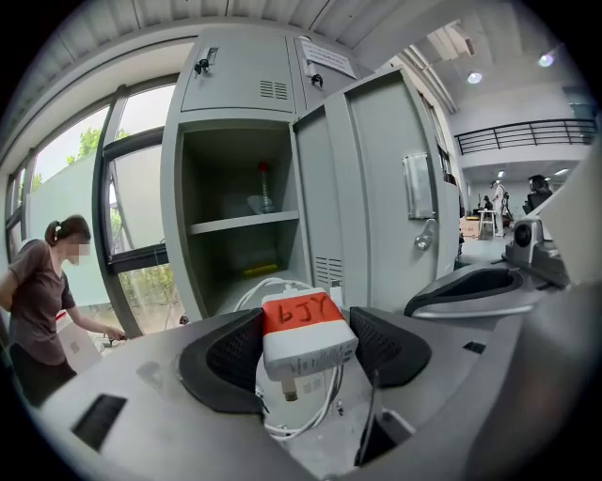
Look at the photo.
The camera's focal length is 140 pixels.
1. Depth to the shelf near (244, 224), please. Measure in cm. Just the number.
30.2
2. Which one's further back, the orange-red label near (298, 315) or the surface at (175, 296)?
surface at (175, 296)
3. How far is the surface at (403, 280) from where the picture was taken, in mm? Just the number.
190
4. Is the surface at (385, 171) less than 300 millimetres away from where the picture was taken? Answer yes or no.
Yes
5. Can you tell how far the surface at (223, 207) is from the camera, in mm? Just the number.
556
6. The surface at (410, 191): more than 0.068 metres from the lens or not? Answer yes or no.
Yes
